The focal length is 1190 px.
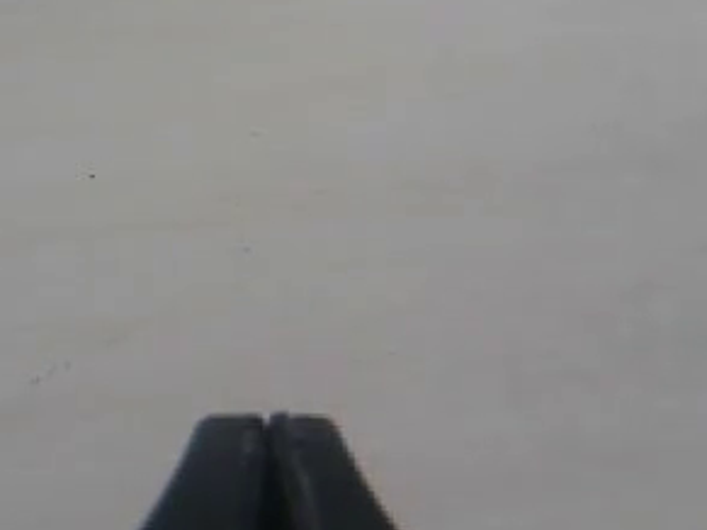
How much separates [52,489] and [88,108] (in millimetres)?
206

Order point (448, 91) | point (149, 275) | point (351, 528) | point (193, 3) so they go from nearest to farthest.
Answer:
1. point (351, 528)
2. point (149, 275)
3. point (448, 91)
4. point (193, 3)

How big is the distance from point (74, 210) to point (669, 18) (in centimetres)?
29.8

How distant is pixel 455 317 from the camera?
402 millimetres

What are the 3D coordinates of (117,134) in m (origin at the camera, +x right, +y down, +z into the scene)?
(-0.097, -0.053, 0.482)

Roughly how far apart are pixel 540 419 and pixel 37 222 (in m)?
0.196

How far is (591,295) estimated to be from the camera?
1.353 ft

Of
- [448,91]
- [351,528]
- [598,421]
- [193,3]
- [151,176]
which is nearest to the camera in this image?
[351,528]

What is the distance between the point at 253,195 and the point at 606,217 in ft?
0.428

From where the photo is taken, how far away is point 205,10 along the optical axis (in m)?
0.568

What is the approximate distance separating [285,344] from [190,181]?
3.93 inches

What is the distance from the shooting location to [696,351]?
1.290 ft

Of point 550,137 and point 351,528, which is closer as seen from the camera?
point 351,528

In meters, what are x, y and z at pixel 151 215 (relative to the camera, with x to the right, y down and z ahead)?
(-0.075, -0.018, 0.441)

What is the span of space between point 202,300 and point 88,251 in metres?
0.051

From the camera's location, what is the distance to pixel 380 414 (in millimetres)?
367

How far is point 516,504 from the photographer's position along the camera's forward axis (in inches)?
13.50

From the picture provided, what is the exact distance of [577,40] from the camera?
1.813 feet

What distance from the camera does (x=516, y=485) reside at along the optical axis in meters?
0.348

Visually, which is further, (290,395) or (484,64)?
(484,64)

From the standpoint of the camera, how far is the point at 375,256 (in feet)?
1.395

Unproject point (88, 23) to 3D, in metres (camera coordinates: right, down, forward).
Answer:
(-0.126, -0.115, 0.558)

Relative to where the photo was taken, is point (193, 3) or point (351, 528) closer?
point (351, 528)
